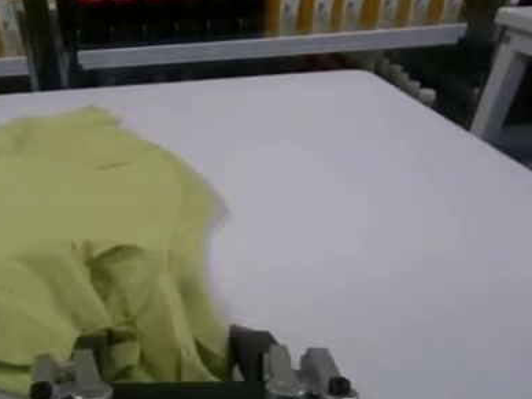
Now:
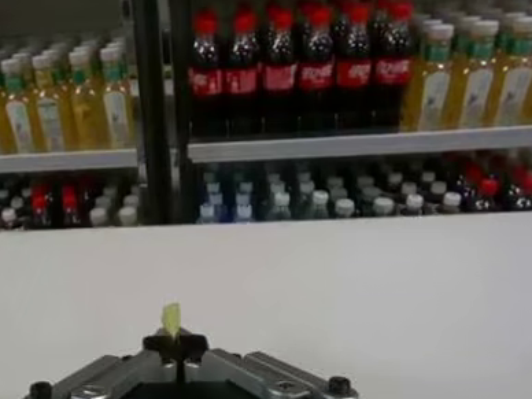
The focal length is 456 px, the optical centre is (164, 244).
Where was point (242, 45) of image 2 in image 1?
out of view
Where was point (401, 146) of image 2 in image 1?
[267, 49]
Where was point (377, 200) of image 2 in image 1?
hidden
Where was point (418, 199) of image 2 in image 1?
hidden
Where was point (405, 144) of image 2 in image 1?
[270, 48]
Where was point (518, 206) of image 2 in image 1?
hidden
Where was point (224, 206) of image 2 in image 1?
hidden
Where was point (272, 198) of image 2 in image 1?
hidden
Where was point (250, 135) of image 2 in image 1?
[133, 41]
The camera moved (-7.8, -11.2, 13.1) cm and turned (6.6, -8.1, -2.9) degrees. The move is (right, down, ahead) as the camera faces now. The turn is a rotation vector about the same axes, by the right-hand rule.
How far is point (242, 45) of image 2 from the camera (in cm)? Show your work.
Same point in image 1: out of view, so can't triangulate
Depth by eye ≈ 87.4 cm
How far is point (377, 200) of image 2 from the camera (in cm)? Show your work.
Same point in image 1: hidden, so can't triangulate
Depth by eye ≈ 98.1 cm
